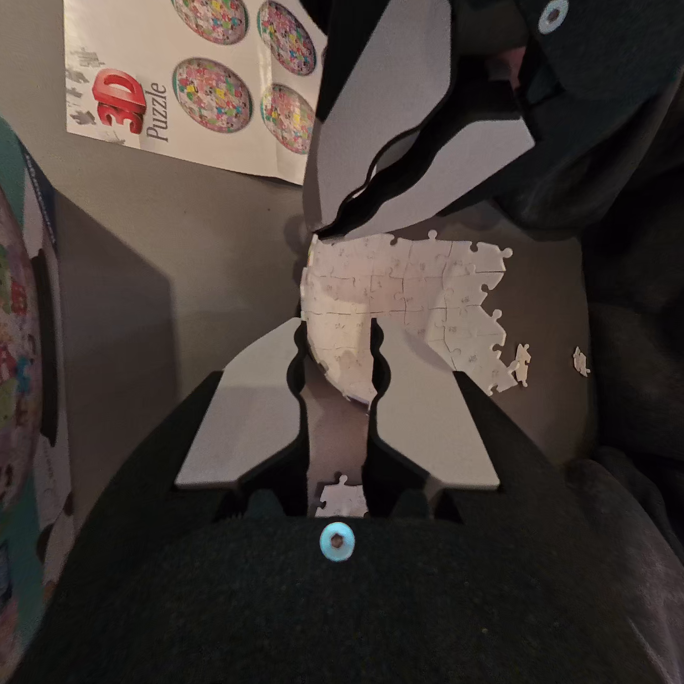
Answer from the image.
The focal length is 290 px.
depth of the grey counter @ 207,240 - 17.2 centimetres
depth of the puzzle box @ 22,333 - 10.3 centimetres
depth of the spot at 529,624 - 4.0 centimetres
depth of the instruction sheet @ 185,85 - 17.2 centimetres
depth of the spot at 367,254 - 18.9 centimetres
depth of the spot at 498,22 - 7.8 centimetres
